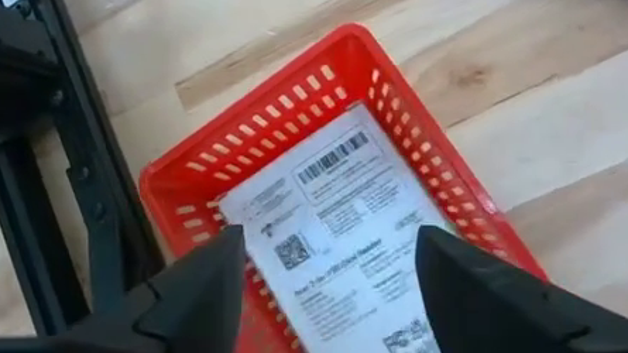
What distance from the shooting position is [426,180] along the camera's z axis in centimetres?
21.5

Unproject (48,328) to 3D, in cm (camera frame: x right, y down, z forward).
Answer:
(-14.7, 8.4, 24.6)

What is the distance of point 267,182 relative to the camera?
0.227 metres

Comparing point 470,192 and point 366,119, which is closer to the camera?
point 470,192

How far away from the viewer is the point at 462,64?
23.9cm

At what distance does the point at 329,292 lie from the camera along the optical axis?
0.729 feet

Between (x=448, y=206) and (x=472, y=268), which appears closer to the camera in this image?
(x=472, y=268)

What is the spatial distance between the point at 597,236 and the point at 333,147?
138 mm

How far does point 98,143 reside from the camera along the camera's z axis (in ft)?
0.801

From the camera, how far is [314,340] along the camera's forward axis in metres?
0.223

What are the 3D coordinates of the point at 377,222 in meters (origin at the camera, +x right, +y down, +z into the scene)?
(0.030, 0.022, 0.220)

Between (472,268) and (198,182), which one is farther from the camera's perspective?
(198,182)

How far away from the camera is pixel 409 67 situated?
0.798 ft

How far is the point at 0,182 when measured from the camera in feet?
0.838

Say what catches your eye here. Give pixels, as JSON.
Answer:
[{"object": "small red mesh basket", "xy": [477, 220]}]

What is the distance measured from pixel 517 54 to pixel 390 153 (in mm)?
85

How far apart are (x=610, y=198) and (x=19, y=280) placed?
316 millimetres

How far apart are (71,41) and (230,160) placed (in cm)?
13.7
